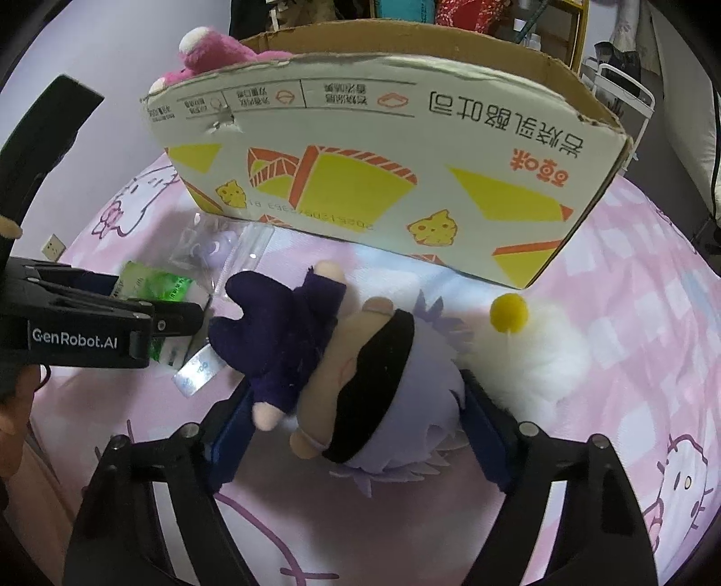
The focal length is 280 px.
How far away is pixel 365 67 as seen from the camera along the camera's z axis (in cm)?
6.8

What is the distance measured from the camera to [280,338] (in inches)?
3.84

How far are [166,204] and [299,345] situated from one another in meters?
0.224

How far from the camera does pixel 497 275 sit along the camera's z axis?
0.467 feet

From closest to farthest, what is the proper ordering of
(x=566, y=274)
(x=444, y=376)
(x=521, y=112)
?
1. (x=521, y=112)
2. (x=444, y=376)
3. (x=566, y=274)

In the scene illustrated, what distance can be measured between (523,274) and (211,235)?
20.4cm

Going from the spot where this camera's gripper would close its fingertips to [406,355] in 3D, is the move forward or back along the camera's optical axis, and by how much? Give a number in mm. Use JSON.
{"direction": "back", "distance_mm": 37}

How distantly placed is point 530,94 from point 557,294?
0.415 ft

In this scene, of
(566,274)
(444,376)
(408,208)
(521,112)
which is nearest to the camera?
(521,112)

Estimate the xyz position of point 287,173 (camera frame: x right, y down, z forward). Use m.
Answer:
(-0.036, -0.064, 0.128)

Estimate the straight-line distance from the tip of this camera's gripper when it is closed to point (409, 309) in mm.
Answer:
44

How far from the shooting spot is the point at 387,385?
0.088 meters

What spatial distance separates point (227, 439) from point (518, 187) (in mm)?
138

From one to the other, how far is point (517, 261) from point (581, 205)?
1.95 inches

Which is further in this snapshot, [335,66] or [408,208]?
[408,208]

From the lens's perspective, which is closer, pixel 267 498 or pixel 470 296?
pixel 267 498

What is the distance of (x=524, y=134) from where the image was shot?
7.0 centimetres

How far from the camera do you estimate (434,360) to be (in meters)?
0.097

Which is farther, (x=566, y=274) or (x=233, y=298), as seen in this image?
(x=566, y=274)

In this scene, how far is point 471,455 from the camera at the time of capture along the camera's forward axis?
4.26 inches

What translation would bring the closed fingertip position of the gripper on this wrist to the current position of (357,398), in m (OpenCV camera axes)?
(-0.002, -0.004, -0.041)

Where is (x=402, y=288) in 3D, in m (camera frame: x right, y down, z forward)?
(0.024, -0.006, 0.151)

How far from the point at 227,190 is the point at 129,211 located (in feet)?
0.640

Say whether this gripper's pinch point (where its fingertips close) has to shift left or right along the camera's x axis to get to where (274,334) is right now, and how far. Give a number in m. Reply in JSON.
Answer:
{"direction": "left", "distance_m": 0.032}

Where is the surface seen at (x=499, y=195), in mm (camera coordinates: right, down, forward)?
(58, -42, 98)

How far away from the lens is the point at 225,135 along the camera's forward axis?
4.41 inches

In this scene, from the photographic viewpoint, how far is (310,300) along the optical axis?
4.13 inches
